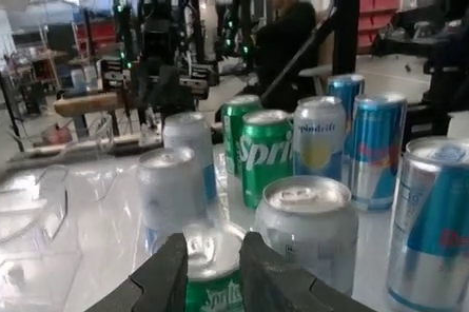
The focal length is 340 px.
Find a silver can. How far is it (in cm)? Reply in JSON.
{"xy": [305, 216], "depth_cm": 20.1}
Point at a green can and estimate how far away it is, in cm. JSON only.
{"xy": [265, 141], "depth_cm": 39.9}
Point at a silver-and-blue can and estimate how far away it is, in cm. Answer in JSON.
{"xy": [450, 170], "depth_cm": 21.0}
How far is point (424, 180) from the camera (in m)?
0.221
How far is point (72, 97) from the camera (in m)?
1.805
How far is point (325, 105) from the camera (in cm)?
40.9
